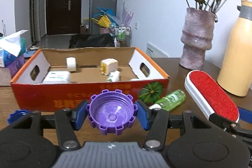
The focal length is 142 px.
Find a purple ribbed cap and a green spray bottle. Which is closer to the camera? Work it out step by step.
Purple ribbed cap: at (112, 113), depth ≈ 14.7 cm
Green spray bottle: at (171, 100), depth ≈ 27.9 cm
Comparison: 14.7 < 27.9
Closer to the camera: purple ribbed cap
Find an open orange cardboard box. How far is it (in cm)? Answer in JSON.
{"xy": [76, 91], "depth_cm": 25.4}
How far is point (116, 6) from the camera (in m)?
2.791
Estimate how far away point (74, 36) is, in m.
1.389
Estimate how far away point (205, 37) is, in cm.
42.9
